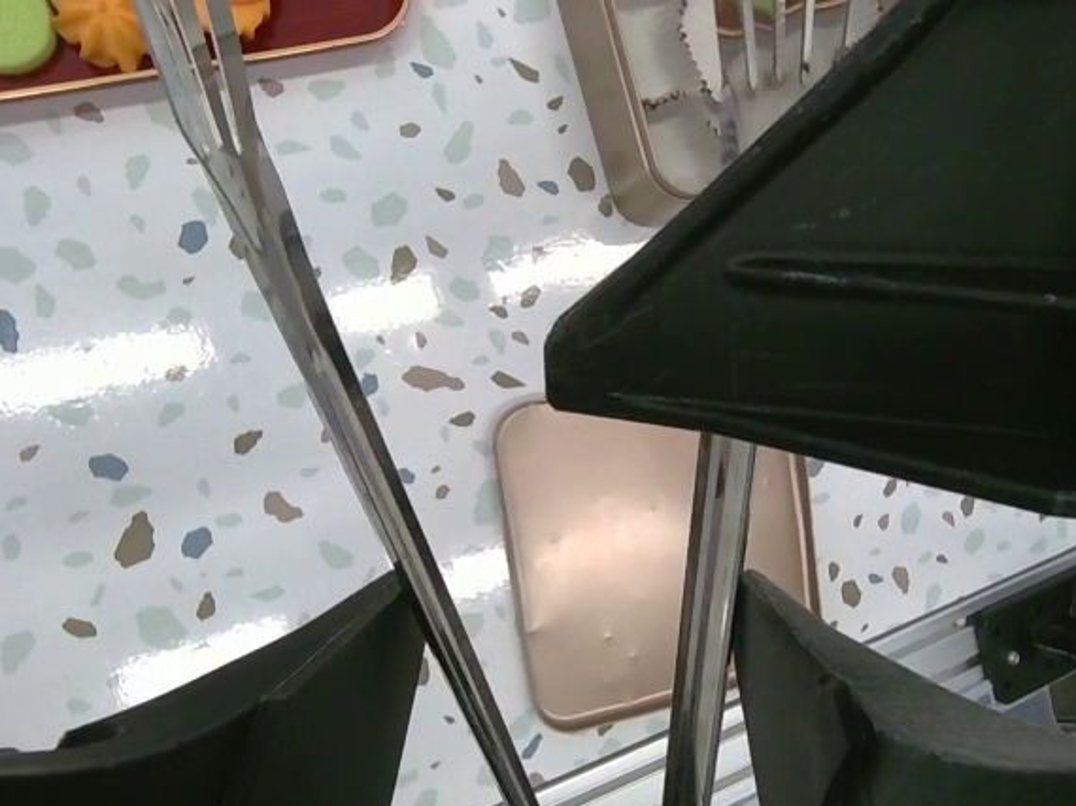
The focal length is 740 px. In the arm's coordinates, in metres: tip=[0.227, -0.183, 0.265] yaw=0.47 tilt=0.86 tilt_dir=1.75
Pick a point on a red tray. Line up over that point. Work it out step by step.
Red tray: pixel (284, 34)
Where the gripper would land: (443, 491)
Error right in the picture ≈ -0.075 m
Error up in the picture ≈ 0.221 m
Picture right, in the arm's axes = (cos(yaw), sin(yaw)) = (cos(0.47), sin(0.47)) = (0.892, 0.453)
Picture up, in the arm's axes = (-sin(yaw), cos(yaw)) = (-0.453, 0.892)
Move = error right × picture right + error up × picture up = -0.075 × (0.892, 0.453) + 0.221 × (-0.453, 0.892) = (-0.167, 0.163) m
Goal = tip + move = (0.227, -0.183) + (-0.167, 0.163) = (0.060, -0.020) m
Length of the move = √((-0.167)² + 0.163²) = 0.233 m
Lined up before moving (within 0.02 m)? 0.233 ≥ 0.02, so no
